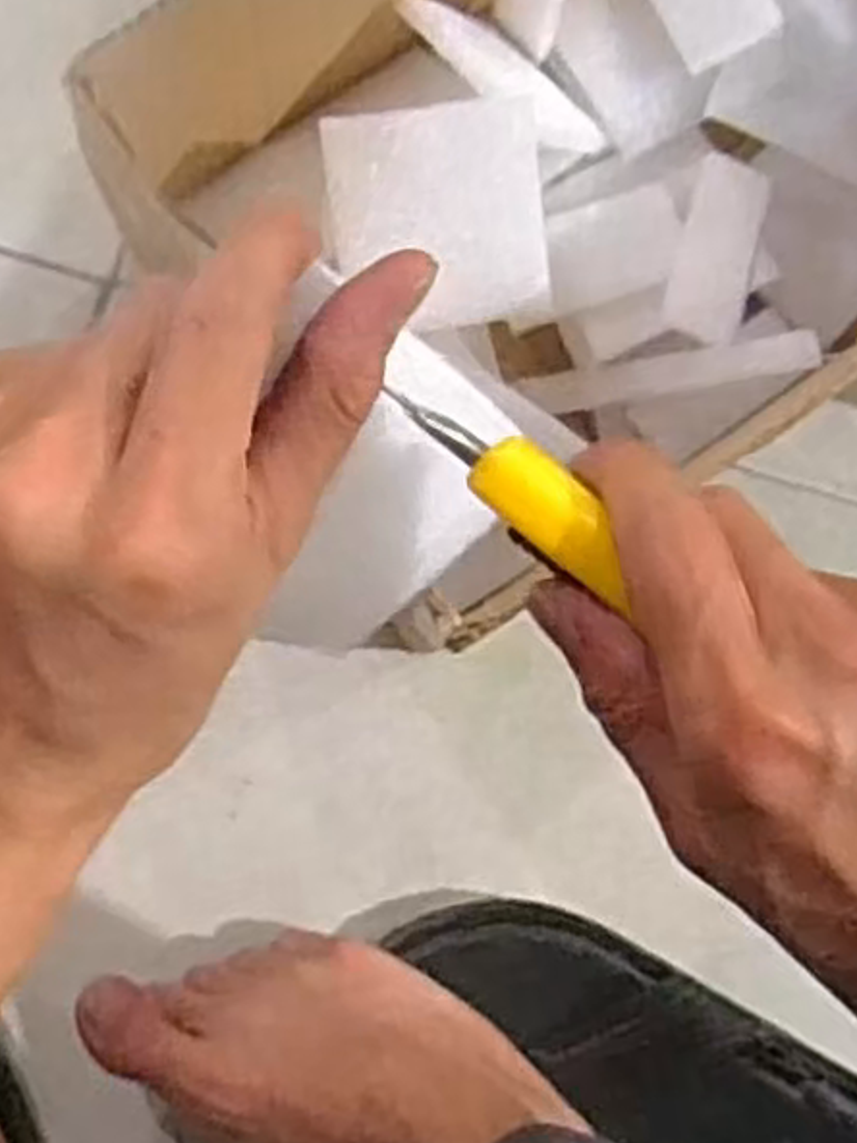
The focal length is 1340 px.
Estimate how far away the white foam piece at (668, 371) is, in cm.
56.5
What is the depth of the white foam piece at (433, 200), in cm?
51.0
